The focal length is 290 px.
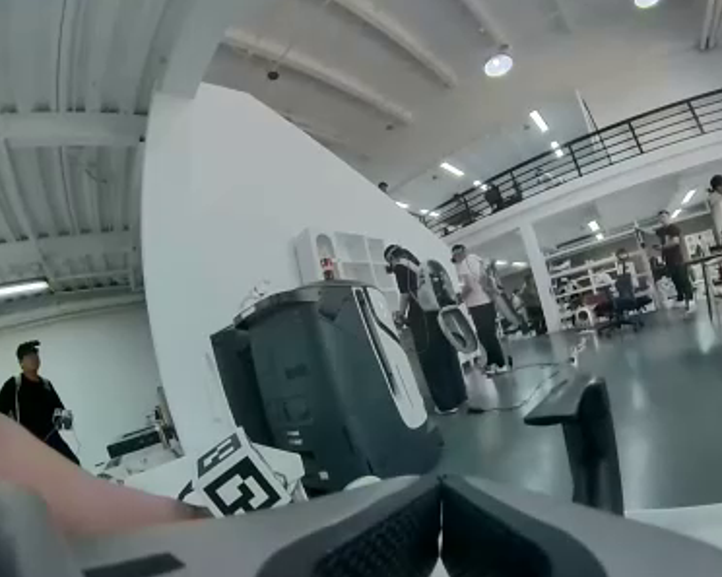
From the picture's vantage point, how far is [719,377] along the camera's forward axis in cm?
83.4

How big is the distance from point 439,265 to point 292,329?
5.078 ft

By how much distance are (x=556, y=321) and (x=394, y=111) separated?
18.927 feet

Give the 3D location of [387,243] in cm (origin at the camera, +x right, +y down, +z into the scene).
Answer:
(31.1, -55.4, 367.1)

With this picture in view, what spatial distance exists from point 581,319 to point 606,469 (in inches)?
202.95

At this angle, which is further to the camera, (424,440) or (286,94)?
(286,94)

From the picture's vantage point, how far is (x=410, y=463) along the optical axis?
119.6cm

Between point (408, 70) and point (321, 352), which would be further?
point (408, 70)

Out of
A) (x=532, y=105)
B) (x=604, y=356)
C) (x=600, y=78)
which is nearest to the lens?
(x=604, y=356)

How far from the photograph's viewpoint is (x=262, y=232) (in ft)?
8.727

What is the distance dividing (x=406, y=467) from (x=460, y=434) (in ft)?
1.968

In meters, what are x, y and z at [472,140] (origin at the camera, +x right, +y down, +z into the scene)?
(2.489, -3.666, 6.517)

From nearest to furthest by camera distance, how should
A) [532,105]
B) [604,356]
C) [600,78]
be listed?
[604,356], [600,78], [532,105]

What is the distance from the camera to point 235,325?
4.543 feet

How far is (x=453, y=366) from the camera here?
2216mm

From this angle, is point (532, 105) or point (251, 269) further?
point (532, 105)

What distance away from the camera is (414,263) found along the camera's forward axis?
2.451 meters

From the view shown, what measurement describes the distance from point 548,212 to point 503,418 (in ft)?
15.663

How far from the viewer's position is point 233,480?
233 mm

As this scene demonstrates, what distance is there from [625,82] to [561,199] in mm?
2945

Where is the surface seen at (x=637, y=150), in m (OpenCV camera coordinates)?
(4.779, -2.842, 3.694)

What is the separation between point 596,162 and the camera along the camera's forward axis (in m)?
4.126

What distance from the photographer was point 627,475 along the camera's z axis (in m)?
0.654
